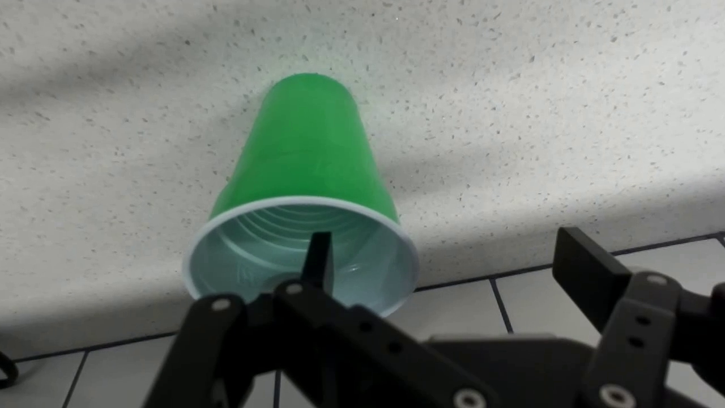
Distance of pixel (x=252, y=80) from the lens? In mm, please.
237 mm
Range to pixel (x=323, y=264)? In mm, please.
132 mm
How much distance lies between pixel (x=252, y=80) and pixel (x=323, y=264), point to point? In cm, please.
14.7 cm
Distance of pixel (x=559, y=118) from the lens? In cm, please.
26.6 cm
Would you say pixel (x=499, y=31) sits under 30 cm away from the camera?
yes
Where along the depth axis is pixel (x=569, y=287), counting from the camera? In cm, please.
14.8 cm
